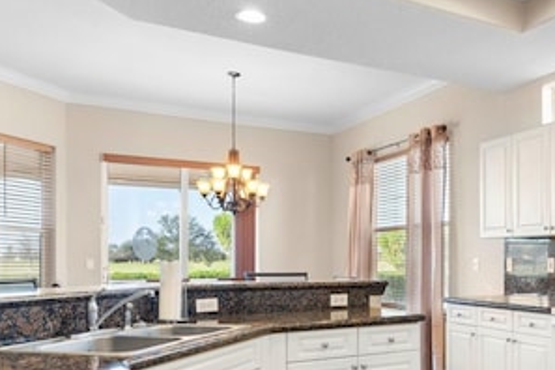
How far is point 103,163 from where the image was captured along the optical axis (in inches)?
264

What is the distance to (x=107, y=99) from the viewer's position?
6.73 m

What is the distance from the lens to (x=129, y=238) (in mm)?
6764

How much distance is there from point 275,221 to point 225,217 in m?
0.58

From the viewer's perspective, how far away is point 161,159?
6.87 metres

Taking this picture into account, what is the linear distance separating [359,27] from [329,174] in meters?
3.95

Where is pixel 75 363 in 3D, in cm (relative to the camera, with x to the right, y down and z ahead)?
(-61, 56, 193)

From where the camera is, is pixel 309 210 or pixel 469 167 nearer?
pixel 469 167

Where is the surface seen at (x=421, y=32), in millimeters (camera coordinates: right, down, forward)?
(901, -933, 3637)

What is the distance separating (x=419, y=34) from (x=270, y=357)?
2178 millimetres

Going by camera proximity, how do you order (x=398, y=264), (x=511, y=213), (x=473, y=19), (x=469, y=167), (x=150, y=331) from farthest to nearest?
(x=398, y=264)
(x=469, y=167)
(x=511, y=213)
(x=473, y=19)
(x=150, y=331)

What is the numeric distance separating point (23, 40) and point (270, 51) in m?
1.85

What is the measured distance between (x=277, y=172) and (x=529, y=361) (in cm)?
435

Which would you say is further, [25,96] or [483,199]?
[25,96]

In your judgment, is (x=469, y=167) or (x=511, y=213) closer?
(x=511, y=213)

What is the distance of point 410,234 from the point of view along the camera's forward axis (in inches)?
214

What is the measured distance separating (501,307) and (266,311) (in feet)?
5.16

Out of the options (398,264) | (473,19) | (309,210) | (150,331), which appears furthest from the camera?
(309,210)

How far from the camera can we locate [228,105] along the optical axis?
6.84 metres

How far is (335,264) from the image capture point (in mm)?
7269

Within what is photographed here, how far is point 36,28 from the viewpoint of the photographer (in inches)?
193

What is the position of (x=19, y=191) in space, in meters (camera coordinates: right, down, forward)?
(-2.34, 0.11, 6.16)

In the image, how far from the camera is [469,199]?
194 inches
